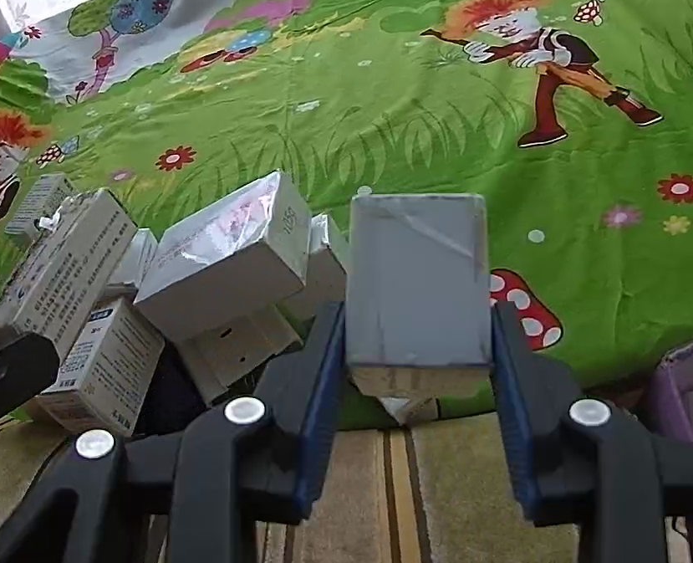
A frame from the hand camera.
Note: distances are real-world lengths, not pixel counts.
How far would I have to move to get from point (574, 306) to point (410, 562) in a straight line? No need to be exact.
0.17 meters
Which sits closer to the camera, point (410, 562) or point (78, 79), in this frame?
Point (410, 562)
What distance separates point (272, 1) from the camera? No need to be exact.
0.58 meters
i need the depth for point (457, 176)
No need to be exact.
0.34 meters
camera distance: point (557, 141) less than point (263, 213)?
No
